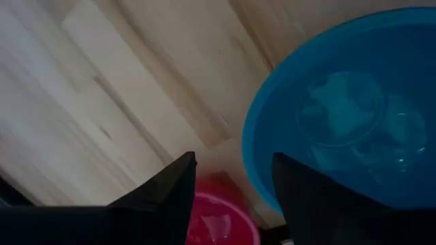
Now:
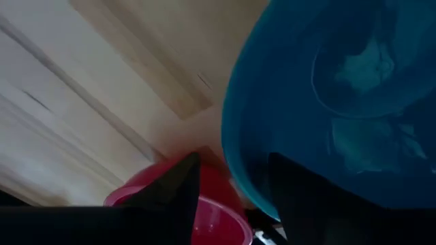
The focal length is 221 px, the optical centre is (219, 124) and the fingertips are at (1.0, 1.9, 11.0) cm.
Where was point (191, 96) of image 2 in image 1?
[215, 130]
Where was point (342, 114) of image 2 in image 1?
[318, 143]
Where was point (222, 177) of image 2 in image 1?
[237, 195]
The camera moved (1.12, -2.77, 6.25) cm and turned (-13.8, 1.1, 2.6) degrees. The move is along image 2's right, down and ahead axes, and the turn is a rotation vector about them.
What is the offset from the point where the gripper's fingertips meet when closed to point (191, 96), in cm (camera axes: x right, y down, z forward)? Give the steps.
Same point in image 1: (215, 130)
Lens distortion: small
Without the rotation = (215, 130) rotated by (13.8, -1.1, -2.6) degrees = (210, 76)
Parallax in y = 76 - 96 = -20 px
Pixels from centre = 76 - 124 = -48 px
Depth = (focal length × move down - pixels from centre × move ahead) / parallax = (221 × (-2.77) - (-48) × 6.25) / (-20) = (-612.17 - (-300)) / (-20) = -312.17 / (-20) = 15.6 cm
Right of the camera = (x - centre x) × depth / focal length = (191 - 219) × 15.6 / 221 = -2.0 cm
Down from the camera = (y - centre y) × depth / focal length = (96 - 124) × 15.6 / 221 = -2.0 cm
From the fingertips = (right, down, depth) - fingertips = (-2.0, -2.0, 15.6) - (1.0, 1.9, 11.0) = (-3.0, -3.9, 4.6) cm
If I closed now, would that point be between the fingertips? no
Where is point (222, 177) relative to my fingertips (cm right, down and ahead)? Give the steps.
Same point in image 1: (237, 195)
Lens distortion: small
Without the rotation = (237, 195) rotated by (13.8, -1.1, -2.6) degrees = (234, 139)
Parallax in y = 139 - 177 = -38 px
Pixels from centre = 139 - 124 = 15 px
Depth = (focal length × move down - pixels from centre × move ahead) / parallax = (221 × (-2.77) - 15 × 6.25) / (-38) = (-612.17 - 93.75) / (-38) = -705.92 / (-38) = 18.6 cm
Right of the camera = (x - centre x) × depth / focal length = (222 - 219) × 18.6 / 221 = 0.3 cm
Down from the camera = (y - centre y) × depth / focal length = (177 - 124) × 18.6 / 221 = 4.5 cm
From the fingertips = (right, down, depth) - fingertips = (0.3, 4.5, 18.6) - (1.0, 1.9, 11.0) = (-0.7, 2.6, 7.6) cm
If I closed now, would that point be between the fingertips? no
